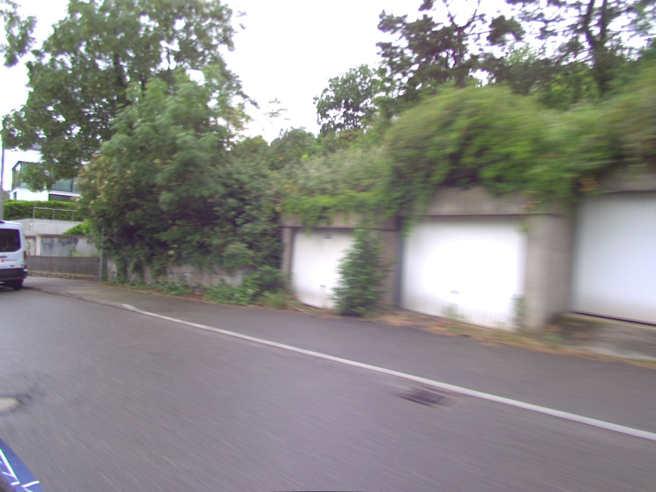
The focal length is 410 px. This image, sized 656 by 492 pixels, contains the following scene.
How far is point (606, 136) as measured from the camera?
21.8ft

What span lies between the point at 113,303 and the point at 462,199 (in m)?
8.82

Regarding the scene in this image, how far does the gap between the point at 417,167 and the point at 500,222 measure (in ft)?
6.52

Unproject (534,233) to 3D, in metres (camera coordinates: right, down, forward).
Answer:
(3.48, -0.20, 6.94)

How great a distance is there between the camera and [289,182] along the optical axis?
11.7 m

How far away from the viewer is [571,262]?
7.54 m

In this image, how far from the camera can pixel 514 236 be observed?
24.5 feet

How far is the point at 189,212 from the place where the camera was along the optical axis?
44.8ft

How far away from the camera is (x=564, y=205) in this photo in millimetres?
6885

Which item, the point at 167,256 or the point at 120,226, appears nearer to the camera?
the point at 167,256

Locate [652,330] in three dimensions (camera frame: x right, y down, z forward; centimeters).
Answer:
(507, 128, 647)

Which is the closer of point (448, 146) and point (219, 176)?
point (448, 146)

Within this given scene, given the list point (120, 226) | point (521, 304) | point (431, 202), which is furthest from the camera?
point (120, 226)

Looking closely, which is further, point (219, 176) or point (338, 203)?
point (219, 176)

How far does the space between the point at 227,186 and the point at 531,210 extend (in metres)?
8.71

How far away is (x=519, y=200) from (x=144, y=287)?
1211cm

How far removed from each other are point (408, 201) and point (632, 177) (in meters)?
3.84

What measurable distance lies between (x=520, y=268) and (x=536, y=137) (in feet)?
7.31

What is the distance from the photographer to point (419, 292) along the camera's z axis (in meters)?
9.03

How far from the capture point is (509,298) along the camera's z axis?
7530 mm

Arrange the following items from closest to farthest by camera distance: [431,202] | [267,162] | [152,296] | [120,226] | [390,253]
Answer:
1. [431,202]
2. [390,253]
3. [152,296]
4. [267,162]
5. [120,226]

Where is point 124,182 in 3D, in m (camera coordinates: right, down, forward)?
(-6.34, -1.92, 12.66)

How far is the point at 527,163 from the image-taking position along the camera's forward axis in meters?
7.00
